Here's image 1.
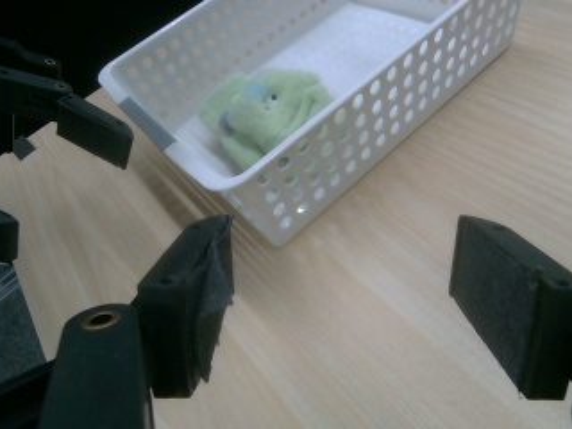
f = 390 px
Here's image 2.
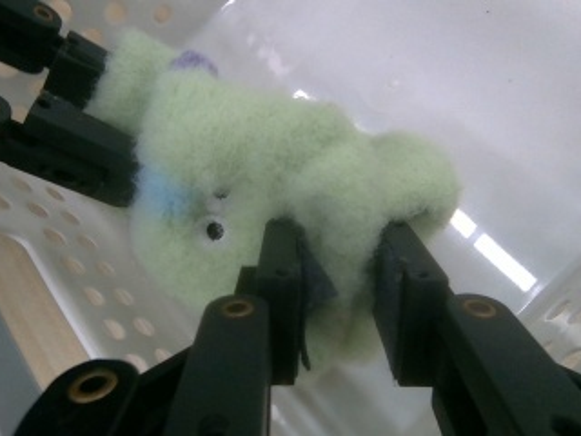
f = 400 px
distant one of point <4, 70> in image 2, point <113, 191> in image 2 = point <4, 70> in image 2
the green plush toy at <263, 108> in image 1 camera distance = 11 inches
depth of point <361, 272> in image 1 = 10 inches
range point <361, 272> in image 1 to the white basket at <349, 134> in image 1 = 3 inches
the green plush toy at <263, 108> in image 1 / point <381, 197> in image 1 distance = 4 inches
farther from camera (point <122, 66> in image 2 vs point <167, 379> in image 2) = point <122, 66> in image 2
